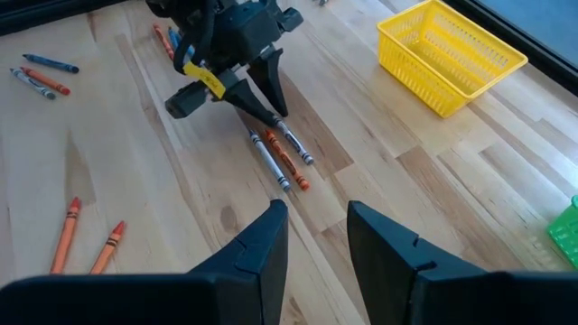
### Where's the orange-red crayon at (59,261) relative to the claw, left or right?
Left

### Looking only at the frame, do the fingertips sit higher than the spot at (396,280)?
Yes

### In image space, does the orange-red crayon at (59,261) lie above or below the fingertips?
Below

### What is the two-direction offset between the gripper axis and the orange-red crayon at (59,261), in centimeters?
23.7 centimeters to the left and 13.1 centimeters down

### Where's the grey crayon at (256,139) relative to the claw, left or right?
Left

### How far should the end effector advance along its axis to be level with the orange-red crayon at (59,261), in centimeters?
About 13.0 centimeters

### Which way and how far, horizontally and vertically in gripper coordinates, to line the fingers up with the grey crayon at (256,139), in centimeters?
5.7 centimeters to the left and 4.1 centimeters down

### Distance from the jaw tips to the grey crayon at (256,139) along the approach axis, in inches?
About 9.4 inches

